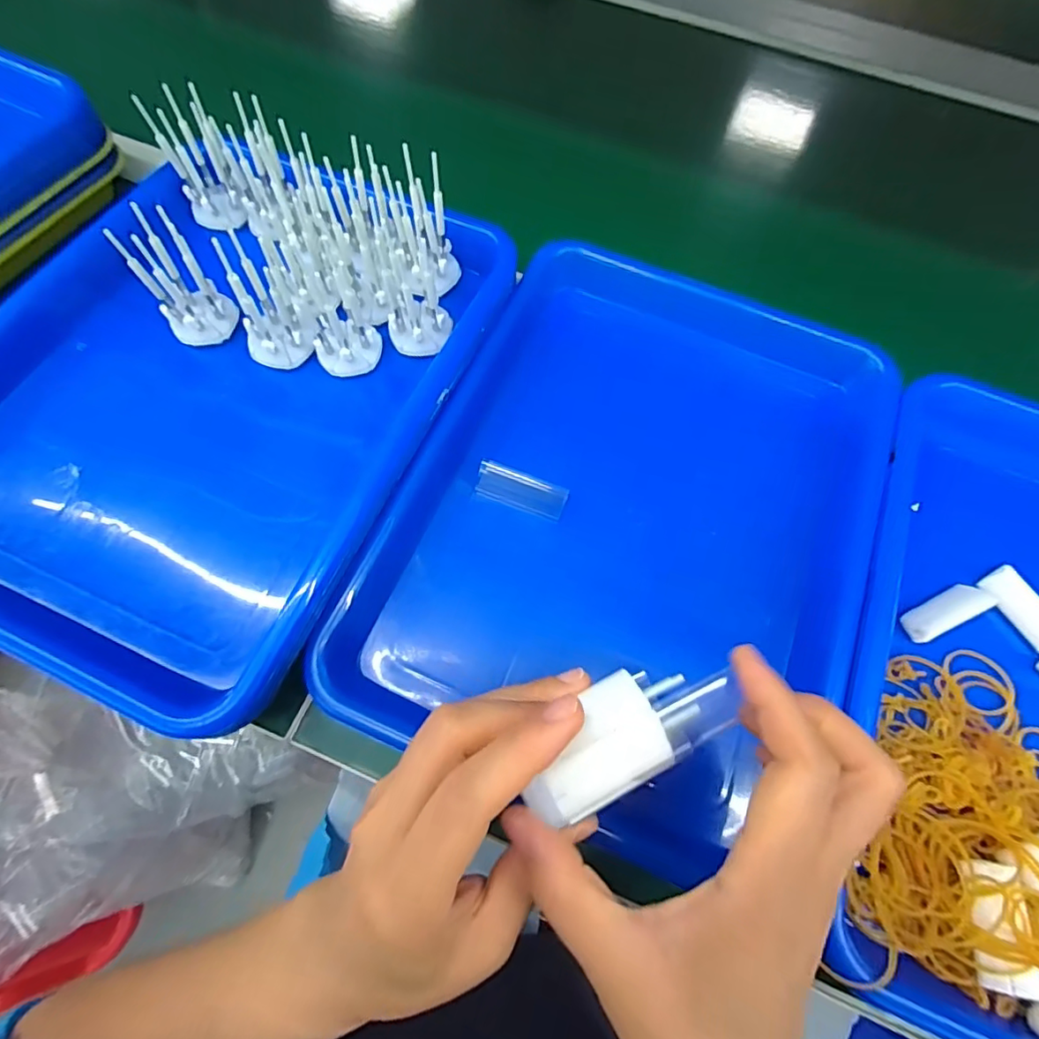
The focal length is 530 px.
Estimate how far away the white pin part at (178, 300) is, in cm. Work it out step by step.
Opposite edges: (130, 204), (231, 337)
True size ≈ 9.6 cm
Apparent size = √((231 - 130)² + (337 - 204)²) = 167 px
Distance from the camera = focal length × true size / apparent size = 530 × 9.6 / 167 = 30.5 cm
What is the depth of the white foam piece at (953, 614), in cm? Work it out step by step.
Opposite edges: (905, 633), (985, 590)
True size ≈ 4.9 cm
Apparent size = √((985 - 905)² + (633 - 590)²) = 91 px
Distance from the camera = focal length × true size / apparent size = 530 × 4.9 / 91 = 28.5 cm
